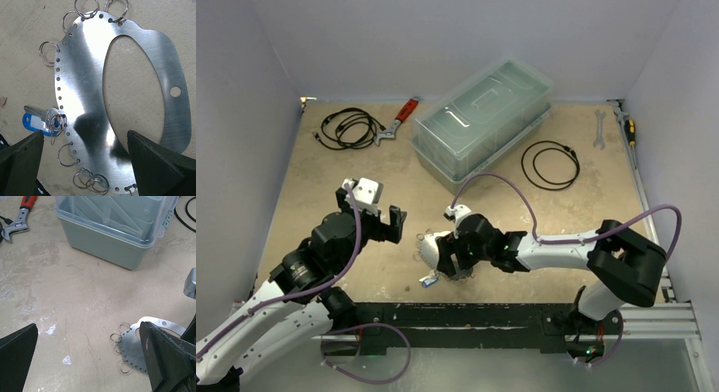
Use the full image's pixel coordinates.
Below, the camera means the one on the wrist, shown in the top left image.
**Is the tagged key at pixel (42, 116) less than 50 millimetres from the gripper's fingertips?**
no

